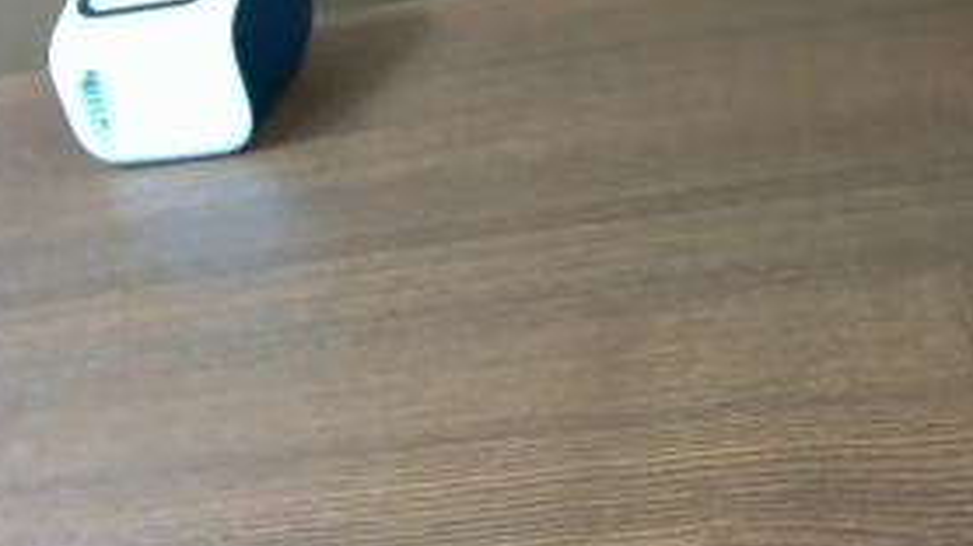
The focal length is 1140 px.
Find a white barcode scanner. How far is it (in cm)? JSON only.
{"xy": [183, 26], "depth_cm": 47.5}
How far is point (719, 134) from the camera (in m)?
0.435
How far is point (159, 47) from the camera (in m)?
0.476
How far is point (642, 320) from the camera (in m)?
0.355
